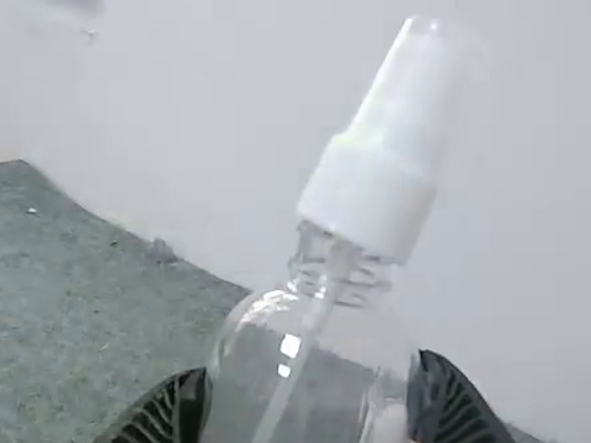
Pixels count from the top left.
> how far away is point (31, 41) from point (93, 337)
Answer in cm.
37.4 cm.
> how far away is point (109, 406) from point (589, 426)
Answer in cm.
35.2 cm.
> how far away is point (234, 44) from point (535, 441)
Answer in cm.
41.3 cm.
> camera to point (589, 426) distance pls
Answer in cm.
44.1 cm.
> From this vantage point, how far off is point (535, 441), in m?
0.448 m.
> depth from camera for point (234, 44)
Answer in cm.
54.0 cm.
